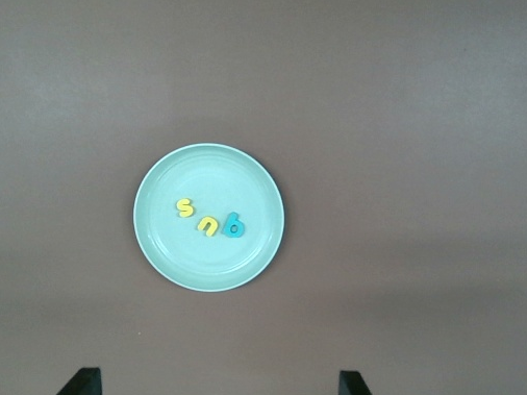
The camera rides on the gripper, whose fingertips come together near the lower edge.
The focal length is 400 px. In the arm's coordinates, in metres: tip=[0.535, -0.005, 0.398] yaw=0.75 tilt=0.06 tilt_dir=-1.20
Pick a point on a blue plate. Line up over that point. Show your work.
Blue plate: at (223, 181)
Where the gripper would land: (246, 226)
Offset right in the image ~ -0.030 m
Offset up in the image ~ 0.061 m
Image right, in the arm's axes = (cos(yaw), sin(yaw)) = (cos(0.75), sin(0.75)) = (0.732, 0.682)
Image up, in the arm's axes = (-sin(yaw), cos(yaw)) = (-0.682, 0.732)
Move = offset right * image right + offset up * image up = -0.030 * (0.732, 0.682) + 0.061 * (-0.682, 0.732) = (-0.064, 0.024) m
Goal = tip + move = (0.535, -0.005) + (-0.064, 0.024) = (0.471, 0.019) m
Distance to move = sqrt((-0.064)**2 + 0.024**2) = 0.068 m
Lined up before the move (within 0.02 m)? 0.068 >= 0.02, so no
